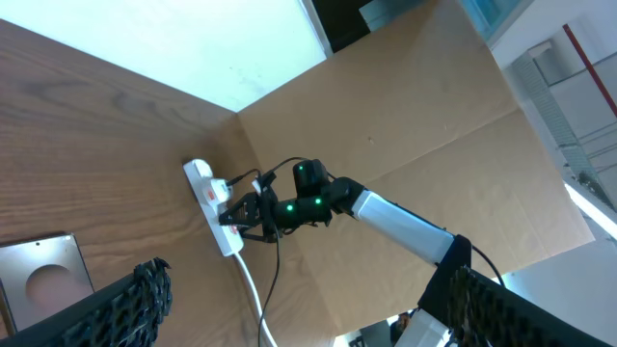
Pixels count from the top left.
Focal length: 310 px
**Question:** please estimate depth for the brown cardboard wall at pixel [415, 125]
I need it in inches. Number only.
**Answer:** 36.6

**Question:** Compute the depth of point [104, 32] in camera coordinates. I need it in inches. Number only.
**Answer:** 20.0

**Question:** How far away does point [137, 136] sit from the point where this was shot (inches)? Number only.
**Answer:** 21.8

